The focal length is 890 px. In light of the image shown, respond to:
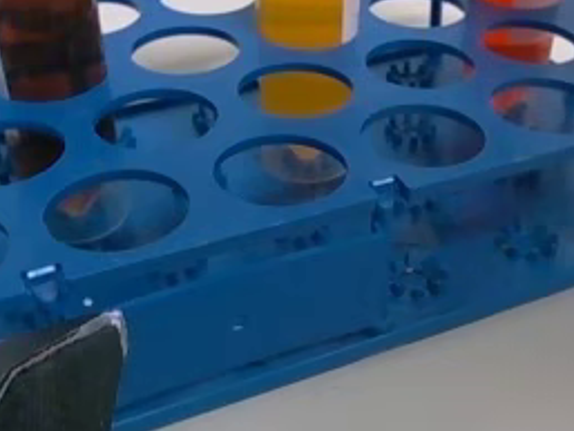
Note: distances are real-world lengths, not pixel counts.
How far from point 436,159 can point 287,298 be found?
48mm

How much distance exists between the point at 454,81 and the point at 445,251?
46 mm

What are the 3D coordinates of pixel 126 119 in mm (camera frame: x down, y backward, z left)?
(-23, -219, 38)

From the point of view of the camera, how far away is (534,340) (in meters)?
0.206

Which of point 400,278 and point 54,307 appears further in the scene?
point 400,278

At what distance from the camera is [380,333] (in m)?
0.202

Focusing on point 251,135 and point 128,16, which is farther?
point 128,16

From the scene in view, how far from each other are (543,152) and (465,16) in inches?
2.89

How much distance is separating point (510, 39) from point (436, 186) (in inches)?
3.20

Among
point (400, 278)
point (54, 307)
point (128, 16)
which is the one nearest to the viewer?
point (54, 307)

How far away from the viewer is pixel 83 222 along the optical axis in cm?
18.3

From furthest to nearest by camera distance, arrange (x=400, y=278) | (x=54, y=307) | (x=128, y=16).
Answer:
(x=128, y=16) > (x=400, y=278) > (x=54, y=307)

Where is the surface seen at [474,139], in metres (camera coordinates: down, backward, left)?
(-0.018, -0.205, -0.044)

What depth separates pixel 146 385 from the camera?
186 mm

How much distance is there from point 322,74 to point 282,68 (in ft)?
0.035

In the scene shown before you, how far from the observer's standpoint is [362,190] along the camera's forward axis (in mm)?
183

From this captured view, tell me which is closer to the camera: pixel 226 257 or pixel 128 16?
pixel 226 257

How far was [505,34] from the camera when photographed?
0.820 feet

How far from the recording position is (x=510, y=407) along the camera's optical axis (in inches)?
7.41

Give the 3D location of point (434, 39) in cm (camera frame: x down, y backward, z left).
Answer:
(-4.8, -24.4, -4.0)

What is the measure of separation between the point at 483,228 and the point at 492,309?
1.05 inches

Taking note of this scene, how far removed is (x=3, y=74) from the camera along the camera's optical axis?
0.709 feet

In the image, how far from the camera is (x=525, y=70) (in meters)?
0.229
